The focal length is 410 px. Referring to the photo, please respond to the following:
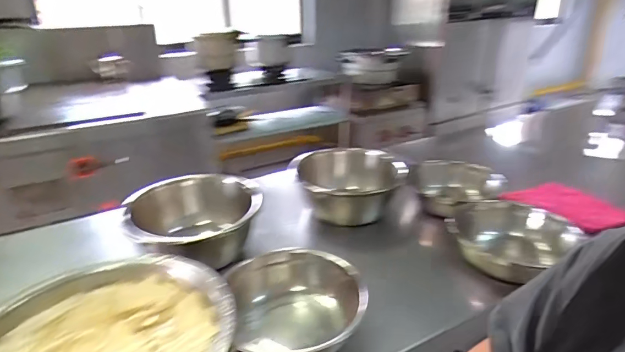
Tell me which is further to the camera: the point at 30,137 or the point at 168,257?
the point at 30,137

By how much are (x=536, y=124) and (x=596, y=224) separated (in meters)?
1.67

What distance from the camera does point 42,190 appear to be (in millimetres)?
1850

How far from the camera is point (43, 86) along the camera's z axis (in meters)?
2.37

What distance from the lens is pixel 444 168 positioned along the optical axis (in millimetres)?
1217

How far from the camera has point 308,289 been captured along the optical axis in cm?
82.2

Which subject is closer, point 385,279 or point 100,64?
point 385,279

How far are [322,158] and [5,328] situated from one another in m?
0.81

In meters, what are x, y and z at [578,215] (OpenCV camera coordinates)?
(0.720, 0.108, 1.104)

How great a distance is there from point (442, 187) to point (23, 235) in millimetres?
1170

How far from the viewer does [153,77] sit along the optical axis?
260.2 centimetres

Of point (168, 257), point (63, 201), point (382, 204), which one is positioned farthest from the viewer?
point (63, 201)

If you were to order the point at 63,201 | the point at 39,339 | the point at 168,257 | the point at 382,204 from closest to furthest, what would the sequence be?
the point at 39,339
the point at 168,257
the point at 382,204
the point at 63,201

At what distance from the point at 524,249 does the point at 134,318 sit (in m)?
0.86

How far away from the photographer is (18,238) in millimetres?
1057

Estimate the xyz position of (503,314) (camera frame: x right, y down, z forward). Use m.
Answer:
(0.178, 0.129, 0.380)

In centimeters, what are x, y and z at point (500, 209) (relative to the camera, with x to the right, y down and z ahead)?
(45.1, 8.1, 97.6)

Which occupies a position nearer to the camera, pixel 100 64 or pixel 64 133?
pixel 64 133

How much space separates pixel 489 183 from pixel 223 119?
6.179ft

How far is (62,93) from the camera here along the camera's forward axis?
2449 mm

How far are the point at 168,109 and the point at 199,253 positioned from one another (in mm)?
1753

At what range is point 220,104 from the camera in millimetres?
2675

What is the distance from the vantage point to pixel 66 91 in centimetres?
244.7
